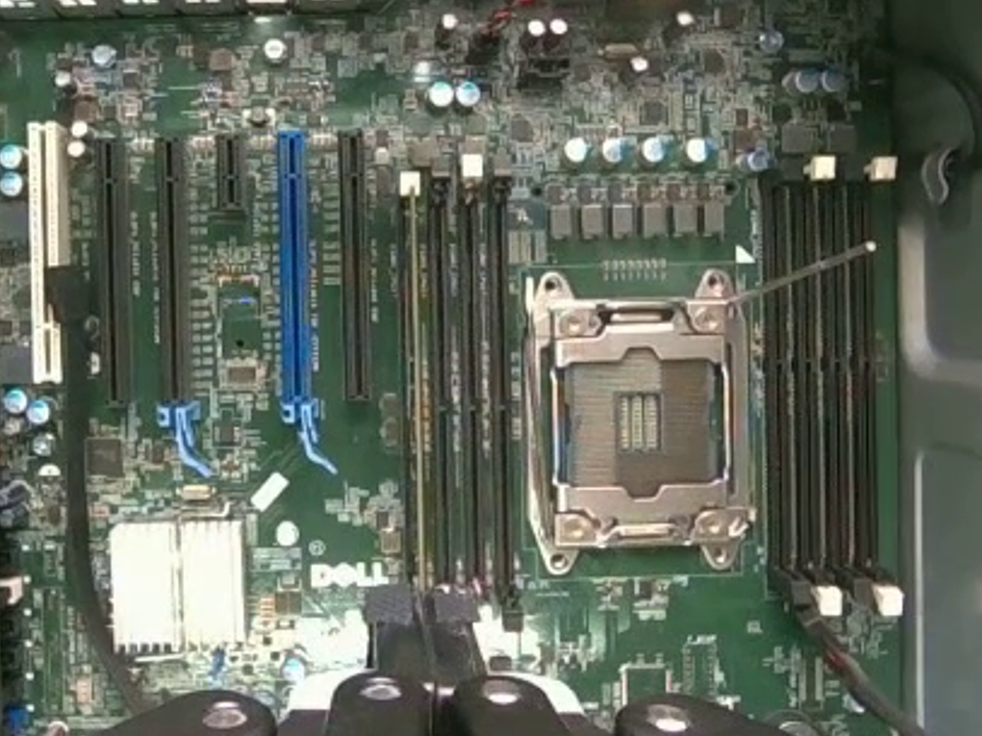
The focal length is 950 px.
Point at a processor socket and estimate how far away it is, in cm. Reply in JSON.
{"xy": [633, 382], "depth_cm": 32.4}
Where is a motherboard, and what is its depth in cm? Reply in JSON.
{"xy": [435, 314], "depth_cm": 32.2}
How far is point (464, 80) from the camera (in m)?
0.326
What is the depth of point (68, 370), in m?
0.310
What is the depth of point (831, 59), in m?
0.328
